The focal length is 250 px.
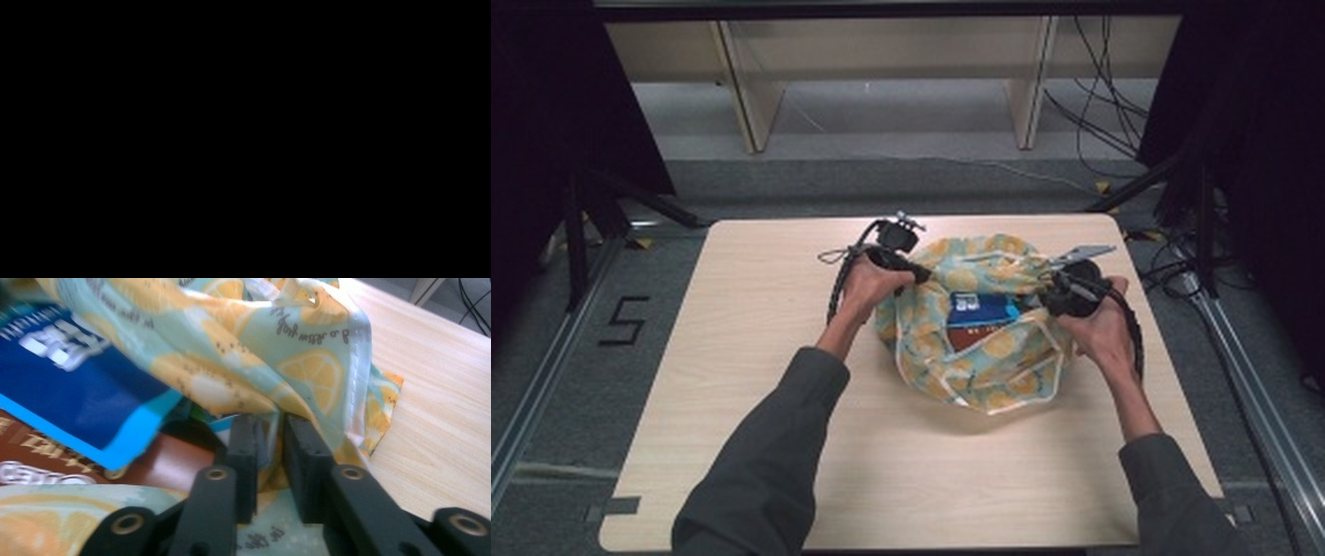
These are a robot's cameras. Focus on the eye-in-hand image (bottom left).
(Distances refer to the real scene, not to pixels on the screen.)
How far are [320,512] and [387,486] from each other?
0.13 m

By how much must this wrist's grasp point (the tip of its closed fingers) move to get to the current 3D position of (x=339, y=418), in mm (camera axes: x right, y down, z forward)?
(33, -6, 1)

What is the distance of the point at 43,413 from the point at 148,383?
0.05 m

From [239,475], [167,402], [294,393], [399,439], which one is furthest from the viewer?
[399,439]

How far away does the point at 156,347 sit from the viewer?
12.3 centimetres

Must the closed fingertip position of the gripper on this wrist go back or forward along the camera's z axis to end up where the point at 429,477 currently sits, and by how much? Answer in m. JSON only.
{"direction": "forward", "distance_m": 0.070}

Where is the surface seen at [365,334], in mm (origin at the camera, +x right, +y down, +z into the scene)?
(53, -36, 110)

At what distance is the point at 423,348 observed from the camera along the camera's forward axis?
0.24m

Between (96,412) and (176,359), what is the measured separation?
0.06 m

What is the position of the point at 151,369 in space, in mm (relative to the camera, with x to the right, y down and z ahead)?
(-46, -24, 124)

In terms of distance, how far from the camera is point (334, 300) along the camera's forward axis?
0.351ft

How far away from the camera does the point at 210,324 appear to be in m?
0.10

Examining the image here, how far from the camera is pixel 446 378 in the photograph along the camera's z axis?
22.5cm

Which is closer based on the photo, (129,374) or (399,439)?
(129,374)

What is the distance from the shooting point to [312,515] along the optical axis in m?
0.07

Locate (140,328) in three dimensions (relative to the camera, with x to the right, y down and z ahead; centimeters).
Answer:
(-5.1, -4.3, 12.3)

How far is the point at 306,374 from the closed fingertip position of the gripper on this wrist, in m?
0.03

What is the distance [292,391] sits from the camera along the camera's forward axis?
0.324 feet

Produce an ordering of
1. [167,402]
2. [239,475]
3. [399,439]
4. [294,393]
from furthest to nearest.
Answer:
[399,439]
[167,402]
[294,393]
[239,475]

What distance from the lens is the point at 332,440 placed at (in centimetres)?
11.6

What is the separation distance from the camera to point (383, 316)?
24.9cm

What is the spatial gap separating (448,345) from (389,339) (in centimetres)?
6.2

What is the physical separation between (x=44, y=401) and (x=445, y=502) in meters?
0.25

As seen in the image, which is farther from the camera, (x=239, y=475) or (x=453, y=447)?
(x=453, y=447)

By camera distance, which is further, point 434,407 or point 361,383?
point 434,407

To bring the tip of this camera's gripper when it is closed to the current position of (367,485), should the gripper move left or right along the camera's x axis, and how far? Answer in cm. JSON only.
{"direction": "right", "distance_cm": 2.2}

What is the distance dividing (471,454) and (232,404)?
0.676 feet
